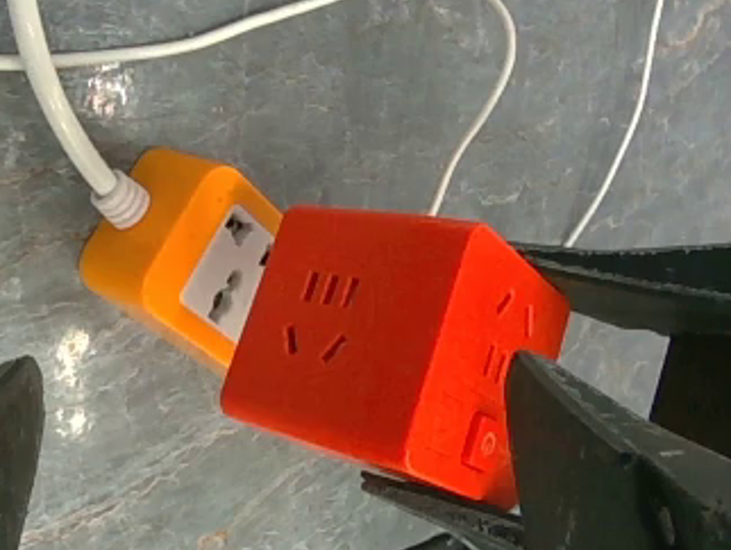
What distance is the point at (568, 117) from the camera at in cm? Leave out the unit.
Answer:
47.2
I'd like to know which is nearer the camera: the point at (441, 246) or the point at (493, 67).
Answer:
point at (441, 246)
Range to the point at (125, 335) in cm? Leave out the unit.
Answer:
27.8
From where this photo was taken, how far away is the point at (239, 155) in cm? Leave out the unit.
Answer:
29.7
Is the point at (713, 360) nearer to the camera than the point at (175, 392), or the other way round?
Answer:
point at (713, 360)
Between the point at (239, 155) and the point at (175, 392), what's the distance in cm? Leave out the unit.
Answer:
8.3
